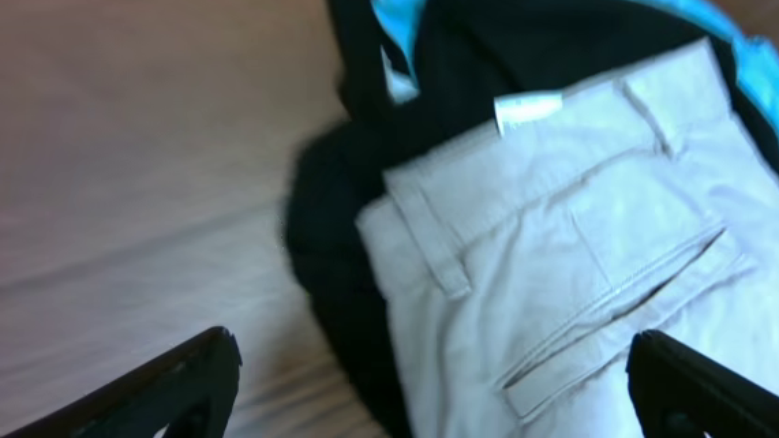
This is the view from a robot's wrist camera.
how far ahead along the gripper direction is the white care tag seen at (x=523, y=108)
136 millimeters
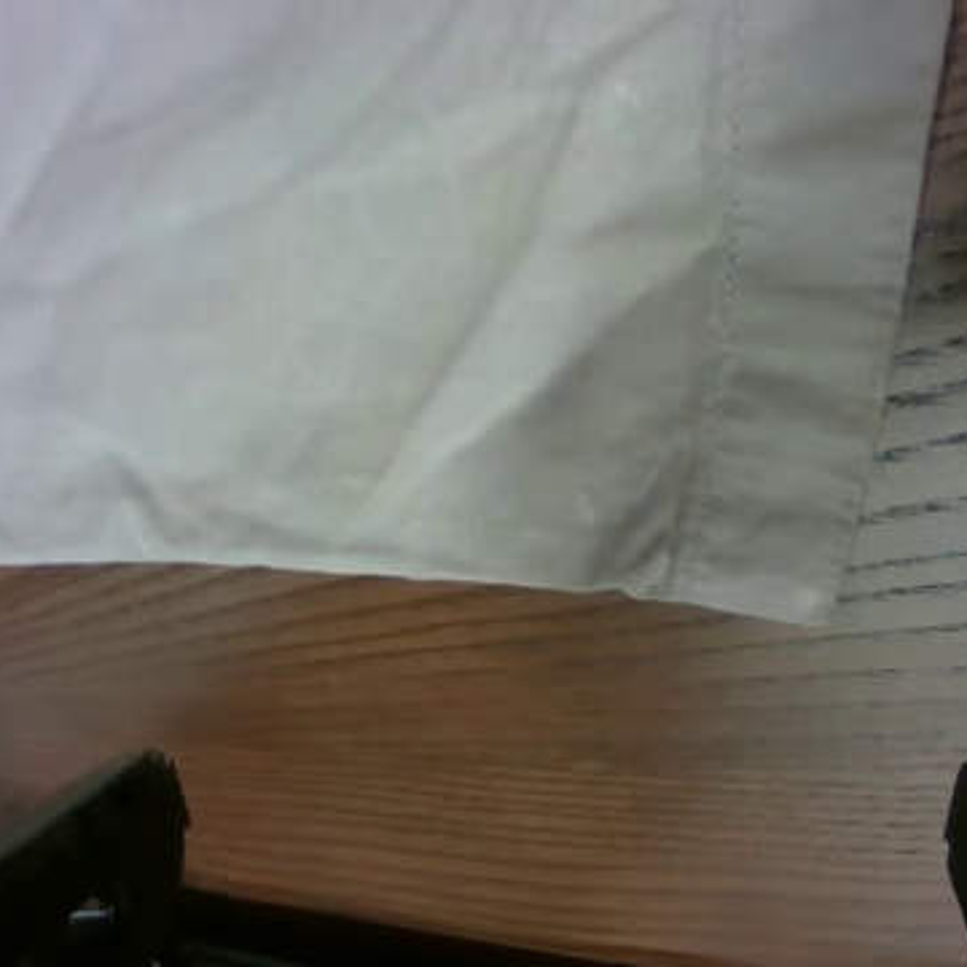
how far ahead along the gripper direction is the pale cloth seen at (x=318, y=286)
93 millimeters
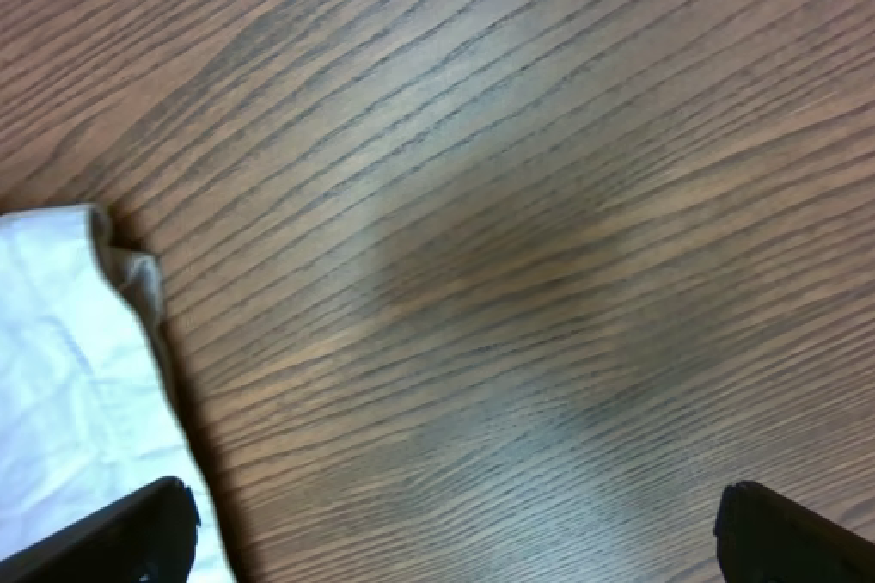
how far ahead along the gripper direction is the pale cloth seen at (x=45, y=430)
133 millimeters
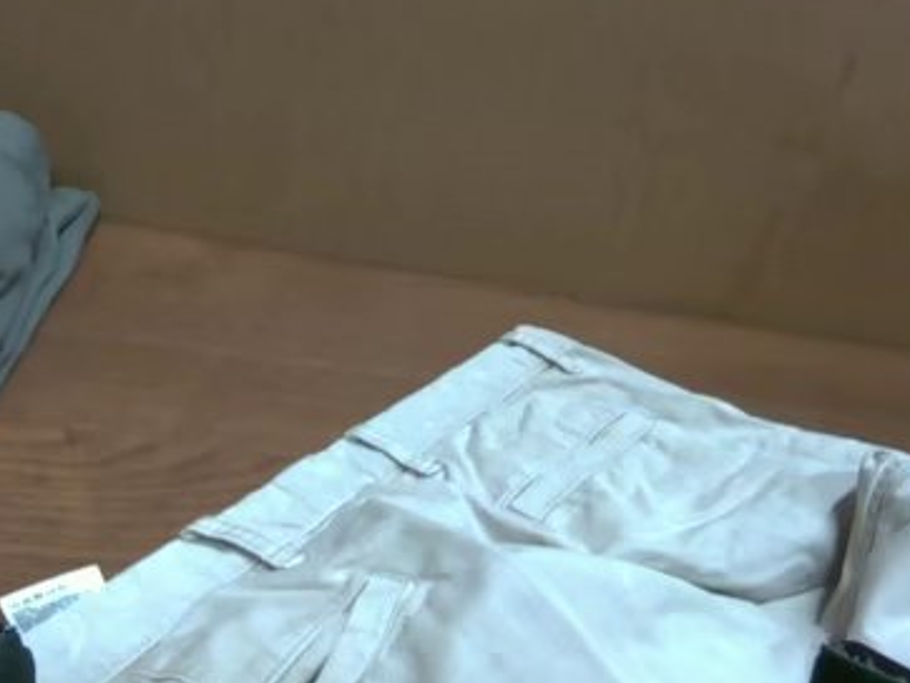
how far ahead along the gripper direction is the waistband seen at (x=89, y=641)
146 millimeters
